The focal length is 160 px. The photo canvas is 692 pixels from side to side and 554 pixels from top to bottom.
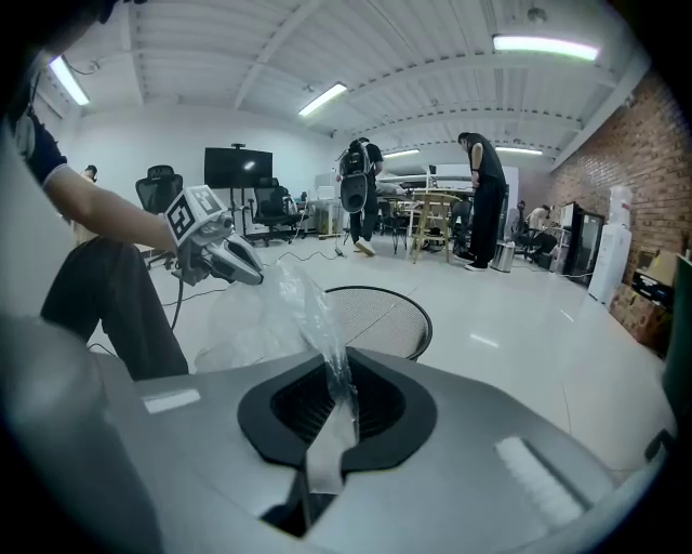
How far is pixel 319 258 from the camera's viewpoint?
5.745 ft

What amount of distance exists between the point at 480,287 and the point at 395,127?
4080 mm

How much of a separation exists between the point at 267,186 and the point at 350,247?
182.6cm

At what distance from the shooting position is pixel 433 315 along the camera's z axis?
0.724 m

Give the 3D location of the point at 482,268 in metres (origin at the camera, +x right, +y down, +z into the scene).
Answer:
(1.441, -0.025, 1.422)

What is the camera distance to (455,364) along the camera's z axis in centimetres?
43.7

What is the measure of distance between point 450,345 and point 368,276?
78.8 centimetres

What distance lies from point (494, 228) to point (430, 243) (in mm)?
1077

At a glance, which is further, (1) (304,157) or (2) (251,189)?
(1) (304,157)

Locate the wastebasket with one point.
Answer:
(384, 319)

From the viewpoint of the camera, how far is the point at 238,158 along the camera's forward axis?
2168mm

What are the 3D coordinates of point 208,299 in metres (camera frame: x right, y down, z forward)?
(-0.818, 0.166, 0.789)

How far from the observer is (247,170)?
7.642ft

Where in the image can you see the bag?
(298, 315)

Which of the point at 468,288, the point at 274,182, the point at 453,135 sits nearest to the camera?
the point at 468,288

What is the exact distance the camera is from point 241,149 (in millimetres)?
2152

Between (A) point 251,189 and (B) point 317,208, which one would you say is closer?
(A) point 251,189

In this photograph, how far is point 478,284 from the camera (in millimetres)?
1084

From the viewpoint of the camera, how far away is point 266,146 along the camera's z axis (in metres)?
2.634
